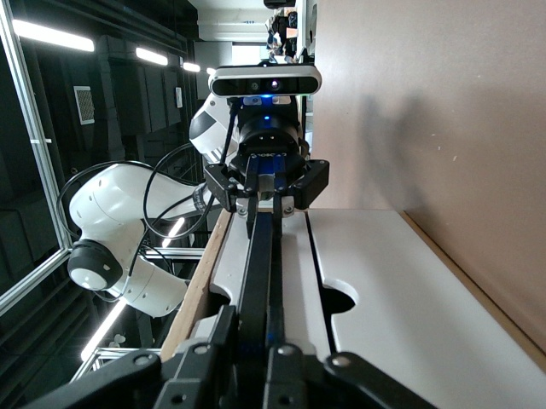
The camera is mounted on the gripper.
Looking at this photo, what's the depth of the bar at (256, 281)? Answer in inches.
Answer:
6.9
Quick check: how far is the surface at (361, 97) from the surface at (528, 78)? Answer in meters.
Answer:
0.395
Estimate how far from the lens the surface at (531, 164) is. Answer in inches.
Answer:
7.2
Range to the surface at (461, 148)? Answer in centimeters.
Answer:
25.4
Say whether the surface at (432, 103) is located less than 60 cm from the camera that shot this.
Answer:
yes
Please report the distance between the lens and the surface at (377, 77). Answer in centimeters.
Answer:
47.6
